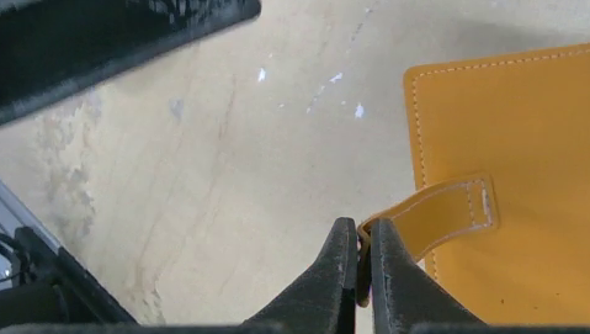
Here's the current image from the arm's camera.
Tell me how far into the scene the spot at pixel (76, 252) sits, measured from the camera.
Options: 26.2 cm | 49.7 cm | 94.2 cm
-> 49.7 cm
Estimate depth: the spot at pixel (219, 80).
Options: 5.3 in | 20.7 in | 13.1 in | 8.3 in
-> 13.1 in
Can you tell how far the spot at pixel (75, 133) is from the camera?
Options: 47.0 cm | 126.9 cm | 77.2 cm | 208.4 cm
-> 47.0 cm
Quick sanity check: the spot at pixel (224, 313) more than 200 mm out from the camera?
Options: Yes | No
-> Yes
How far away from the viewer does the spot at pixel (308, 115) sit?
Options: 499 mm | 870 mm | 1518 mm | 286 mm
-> 286 mm
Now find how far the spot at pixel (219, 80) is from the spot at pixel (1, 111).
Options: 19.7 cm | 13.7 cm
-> 19.7 cm
